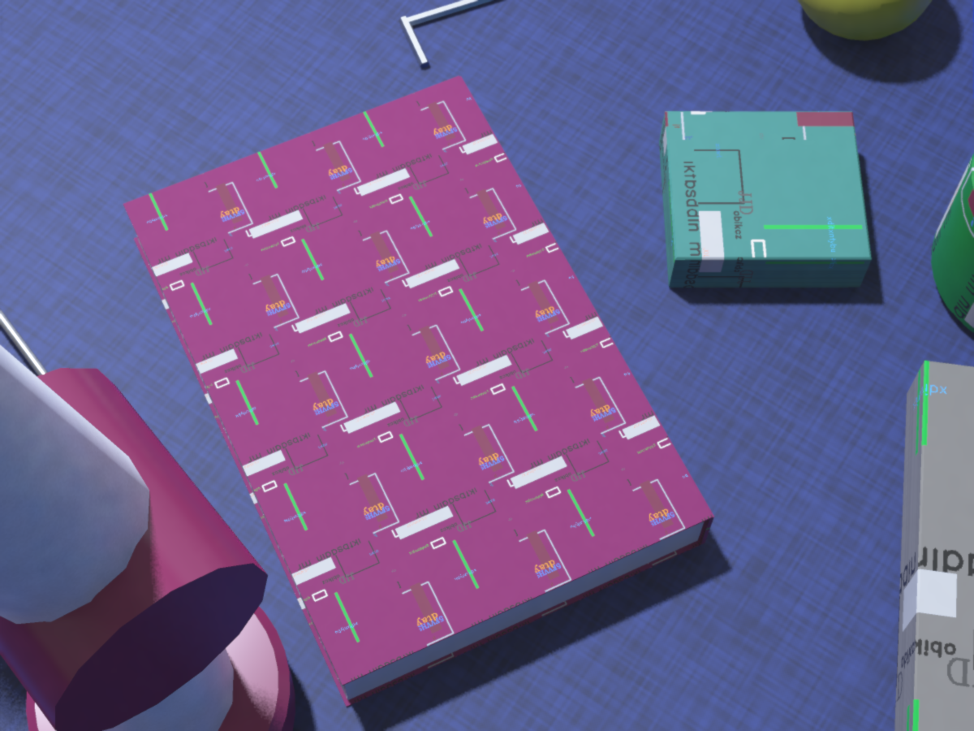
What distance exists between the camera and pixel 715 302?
78.1cm

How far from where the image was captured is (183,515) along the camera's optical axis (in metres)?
0.511

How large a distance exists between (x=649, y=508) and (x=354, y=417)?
0.124 meters

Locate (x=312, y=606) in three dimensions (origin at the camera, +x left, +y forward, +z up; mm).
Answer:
(67, 683, -93)

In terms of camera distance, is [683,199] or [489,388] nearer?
[489,388]

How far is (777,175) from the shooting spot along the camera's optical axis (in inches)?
30.74

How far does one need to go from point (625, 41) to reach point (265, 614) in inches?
13.17

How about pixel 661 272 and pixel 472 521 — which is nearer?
pixel 472 521

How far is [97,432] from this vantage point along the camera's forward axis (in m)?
0.488

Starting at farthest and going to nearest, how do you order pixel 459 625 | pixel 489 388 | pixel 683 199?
pixel 683 199 > pixel 489 388 > pixel 459 625

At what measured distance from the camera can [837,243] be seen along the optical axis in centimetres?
76.6

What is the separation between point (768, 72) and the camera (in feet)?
2.747

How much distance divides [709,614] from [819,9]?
28.9cm

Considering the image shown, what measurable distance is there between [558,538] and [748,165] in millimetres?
198

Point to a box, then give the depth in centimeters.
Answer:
(763, 200), 77.5 centimeters

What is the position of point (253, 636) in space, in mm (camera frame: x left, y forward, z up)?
(88, 672, -102)

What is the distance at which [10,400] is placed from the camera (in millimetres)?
411

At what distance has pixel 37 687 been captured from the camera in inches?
19.73
